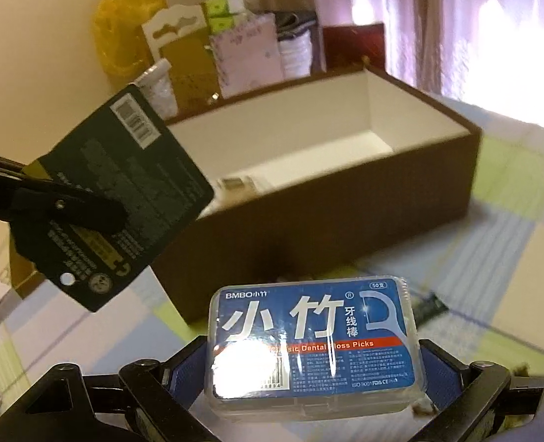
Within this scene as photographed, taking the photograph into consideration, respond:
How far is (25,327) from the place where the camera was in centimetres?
39.0

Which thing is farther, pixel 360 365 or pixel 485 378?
pixel 360 365

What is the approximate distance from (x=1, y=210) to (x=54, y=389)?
0.342ft

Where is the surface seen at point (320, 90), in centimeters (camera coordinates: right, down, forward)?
(6.7, -19.0, 51.0)

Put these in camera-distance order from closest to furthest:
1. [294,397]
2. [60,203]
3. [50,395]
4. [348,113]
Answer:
[50,395]
[294,397]
[60,203]
[348,113]

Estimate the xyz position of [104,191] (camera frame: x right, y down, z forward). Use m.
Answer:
(-0.093, -0.018, 0.190)

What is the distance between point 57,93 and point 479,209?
1.697 metres

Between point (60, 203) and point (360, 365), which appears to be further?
point (60, 203)

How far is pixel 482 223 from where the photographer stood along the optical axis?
1.252ft

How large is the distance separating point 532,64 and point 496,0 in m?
0.289

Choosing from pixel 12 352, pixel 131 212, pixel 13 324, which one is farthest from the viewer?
pixel 13 324

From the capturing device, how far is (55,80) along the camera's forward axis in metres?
1.373

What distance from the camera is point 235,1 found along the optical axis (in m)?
1.325

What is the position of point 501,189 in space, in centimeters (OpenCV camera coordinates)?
(30.0, -4.9, 42.0)

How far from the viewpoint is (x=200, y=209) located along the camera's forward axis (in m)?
0.223

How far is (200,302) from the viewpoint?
1.125ft

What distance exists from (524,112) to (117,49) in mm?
1734

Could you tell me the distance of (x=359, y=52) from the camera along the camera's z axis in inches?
21.37

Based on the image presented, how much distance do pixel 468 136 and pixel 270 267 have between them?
23.4cm

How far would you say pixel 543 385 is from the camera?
0.064 m

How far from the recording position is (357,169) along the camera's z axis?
1.004ft

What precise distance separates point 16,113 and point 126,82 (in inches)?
21.03

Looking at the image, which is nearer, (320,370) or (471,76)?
(320,370)
